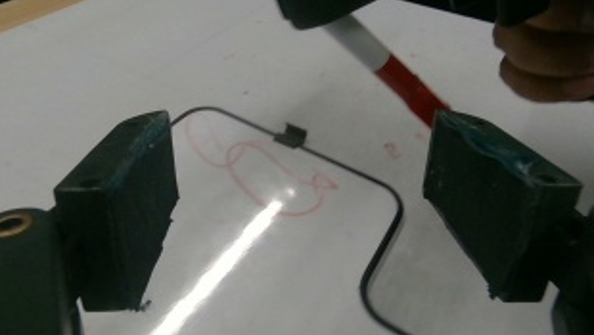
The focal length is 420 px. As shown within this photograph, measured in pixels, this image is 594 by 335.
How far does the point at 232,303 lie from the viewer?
19.0cm

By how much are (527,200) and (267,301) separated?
0.464 ft

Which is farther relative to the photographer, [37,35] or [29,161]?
[37,35]

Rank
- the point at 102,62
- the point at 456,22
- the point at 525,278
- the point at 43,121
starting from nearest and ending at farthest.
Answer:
the point at 525,278 → the point at 43,121 → the point at 102,62 → the point at 456,22

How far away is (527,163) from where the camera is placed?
8.1cm

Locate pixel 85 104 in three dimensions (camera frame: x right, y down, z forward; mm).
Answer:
(-153, -46, 291)

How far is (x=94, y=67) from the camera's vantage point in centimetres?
32.5

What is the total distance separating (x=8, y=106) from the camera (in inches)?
11.08

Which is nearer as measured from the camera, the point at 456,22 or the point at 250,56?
the point at 250,56

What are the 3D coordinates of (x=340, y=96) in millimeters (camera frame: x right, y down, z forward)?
(33, -55, 325)

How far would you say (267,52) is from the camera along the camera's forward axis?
1.198ft

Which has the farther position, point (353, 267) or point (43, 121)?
point (43, 121)

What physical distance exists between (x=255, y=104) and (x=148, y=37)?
0.140m

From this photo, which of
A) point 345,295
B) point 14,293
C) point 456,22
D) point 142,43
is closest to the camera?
point 14,293

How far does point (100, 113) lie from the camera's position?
0.933 ft

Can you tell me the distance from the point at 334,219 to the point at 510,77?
110 millimetres

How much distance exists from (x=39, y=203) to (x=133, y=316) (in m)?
0.094

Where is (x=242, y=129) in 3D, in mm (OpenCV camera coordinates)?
(-37, -26, 279)

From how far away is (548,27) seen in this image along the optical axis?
0.506 feet

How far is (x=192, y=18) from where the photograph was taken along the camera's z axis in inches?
15.85

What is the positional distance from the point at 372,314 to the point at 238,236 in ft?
0.252

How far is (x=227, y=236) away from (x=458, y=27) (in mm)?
344

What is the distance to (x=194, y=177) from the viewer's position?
0.245 m
